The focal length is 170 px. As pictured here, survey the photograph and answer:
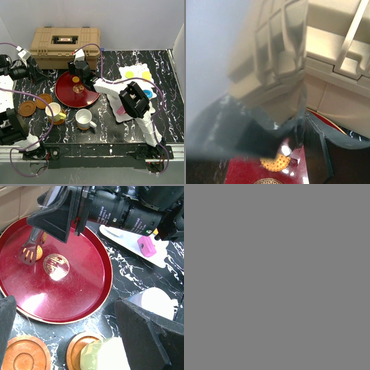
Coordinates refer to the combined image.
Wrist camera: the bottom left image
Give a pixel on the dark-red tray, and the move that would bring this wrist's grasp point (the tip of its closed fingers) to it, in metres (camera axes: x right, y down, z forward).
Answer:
(61, 297), offset (-0.050, 0.028, 0.252)

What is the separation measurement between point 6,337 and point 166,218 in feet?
0.887

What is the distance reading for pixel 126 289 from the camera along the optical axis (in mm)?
497

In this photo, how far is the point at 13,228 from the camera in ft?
1.309

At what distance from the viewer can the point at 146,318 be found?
9.9 centimetres

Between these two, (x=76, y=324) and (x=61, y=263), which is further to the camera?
(x=61, y=263)

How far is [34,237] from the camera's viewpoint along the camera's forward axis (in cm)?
32.0

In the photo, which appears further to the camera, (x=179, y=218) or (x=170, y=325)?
(x=179, y=218)

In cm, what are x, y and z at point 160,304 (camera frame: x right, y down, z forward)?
(15.0, 6.0, 39.3)

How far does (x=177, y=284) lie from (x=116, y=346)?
40.5 centimetres

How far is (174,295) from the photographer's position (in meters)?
0.569

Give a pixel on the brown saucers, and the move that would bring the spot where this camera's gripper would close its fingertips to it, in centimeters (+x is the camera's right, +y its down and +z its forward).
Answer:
(24, 356), offset (-11.0, 14.0, 16.8)

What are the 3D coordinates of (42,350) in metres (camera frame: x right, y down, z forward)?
(-0.102, 0.151, 0.331)

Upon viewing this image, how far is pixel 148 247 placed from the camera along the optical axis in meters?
0.557

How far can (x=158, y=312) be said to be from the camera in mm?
383

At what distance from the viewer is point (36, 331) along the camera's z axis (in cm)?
34.8

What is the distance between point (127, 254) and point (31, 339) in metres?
0.385

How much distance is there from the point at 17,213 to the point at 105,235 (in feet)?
0.856

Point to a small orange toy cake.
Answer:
(40,253)

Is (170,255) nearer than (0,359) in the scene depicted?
No
